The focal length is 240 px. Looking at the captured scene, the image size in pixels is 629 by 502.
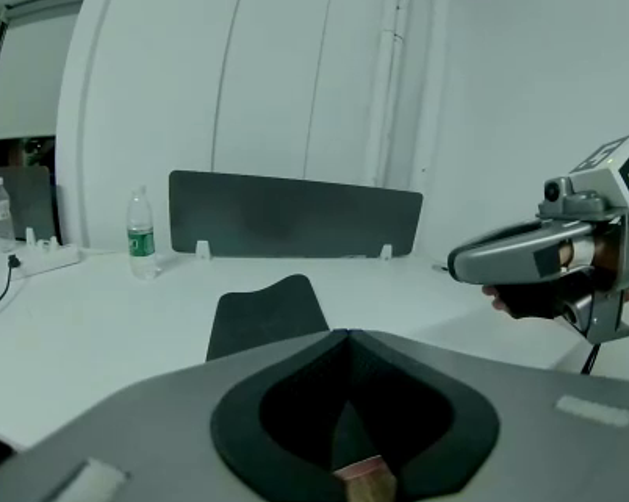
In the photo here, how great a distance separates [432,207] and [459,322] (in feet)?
1.889

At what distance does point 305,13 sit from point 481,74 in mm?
729

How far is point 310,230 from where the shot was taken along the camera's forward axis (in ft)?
2.359

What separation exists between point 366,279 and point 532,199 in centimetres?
60.5

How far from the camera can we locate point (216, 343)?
38.6 centimetres

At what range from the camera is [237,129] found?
0.665 meters

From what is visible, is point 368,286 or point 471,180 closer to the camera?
point 368,286

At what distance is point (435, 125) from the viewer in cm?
71.0

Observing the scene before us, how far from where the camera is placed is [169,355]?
345 mm

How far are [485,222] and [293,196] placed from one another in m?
0.705

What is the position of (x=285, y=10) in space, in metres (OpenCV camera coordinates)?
(-0.119, -0.763, 0.535)

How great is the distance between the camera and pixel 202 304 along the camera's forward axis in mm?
483

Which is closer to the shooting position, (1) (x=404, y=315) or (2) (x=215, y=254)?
(1) (x=404, y=315)

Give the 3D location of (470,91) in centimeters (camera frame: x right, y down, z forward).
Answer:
(64.3, -66.3, 72.4)

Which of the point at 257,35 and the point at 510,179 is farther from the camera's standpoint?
the point at 510,179

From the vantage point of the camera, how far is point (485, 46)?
1.956ft

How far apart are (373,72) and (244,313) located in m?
0.828

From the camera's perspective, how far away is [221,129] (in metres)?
0.655

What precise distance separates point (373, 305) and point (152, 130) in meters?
0.806

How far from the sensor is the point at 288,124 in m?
0.693

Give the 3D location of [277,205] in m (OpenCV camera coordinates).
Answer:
(-0.106, -0.128, 0.665)
